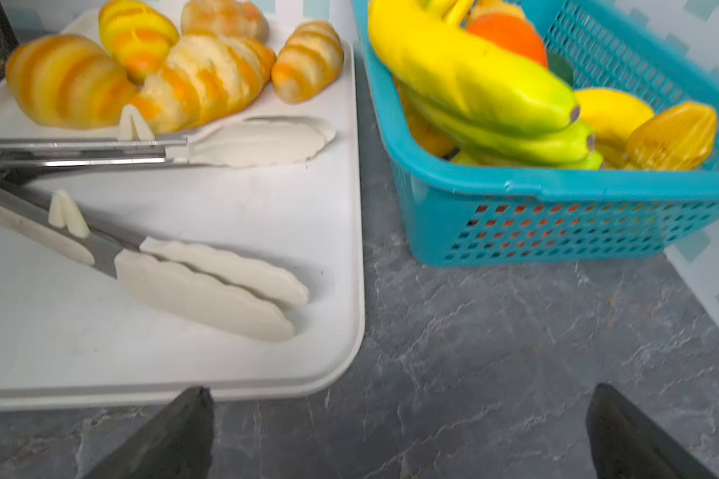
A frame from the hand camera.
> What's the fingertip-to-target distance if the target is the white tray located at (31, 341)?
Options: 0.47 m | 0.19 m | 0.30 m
0.19 m
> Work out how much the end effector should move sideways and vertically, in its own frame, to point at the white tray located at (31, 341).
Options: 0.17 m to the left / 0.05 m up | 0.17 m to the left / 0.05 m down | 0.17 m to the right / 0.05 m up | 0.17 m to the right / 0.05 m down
0.17 m to the left / 0.05 m down
